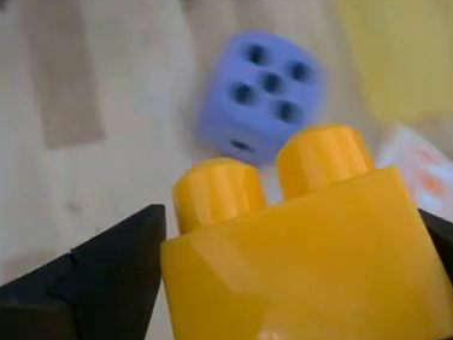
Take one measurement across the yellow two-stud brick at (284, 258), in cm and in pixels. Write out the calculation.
Actual span: about 5.4 cm
Edge pixels: (167, 290), (420, 222)
Span in pixels = sqrt((420 - 167)^2 + (290 - 222)^2) = 262 px
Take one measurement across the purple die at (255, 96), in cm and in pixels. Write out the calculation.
Actual span: about 7.6 cm
Edge pixels: (212, 81), (313, 117)
Span in pixels = sqrt((313 - 212)^2 + (117 - 81)^2) = 107 px
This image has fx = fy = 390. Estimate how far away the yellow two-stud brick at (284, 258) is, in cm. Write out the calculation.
Depth = focal length * actual span / span in pixels = 390 * 5.4 / 262 = 8.0 cm
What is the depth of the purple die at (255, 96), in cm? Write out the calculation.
Depth = focal length * actual span / span in pixels = 390 * 7.6 / 107 = 27.7 cm
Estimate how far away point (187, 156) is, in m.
0.332
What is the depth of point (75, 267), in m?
0.069
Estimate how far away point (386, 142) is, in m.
0.362
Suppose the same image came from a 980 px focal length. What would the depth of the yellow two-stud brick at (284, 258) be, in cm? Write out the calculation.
Depth = focal length * actual span / span in pixels = 980 * 5.4 / 262 = 20.2 cm
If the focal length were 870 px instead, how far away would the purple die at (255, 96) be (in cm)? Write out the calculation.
Depth = focal length * actual span / span in pixels = 870 * 7.6 / 107 = 61.8 cm
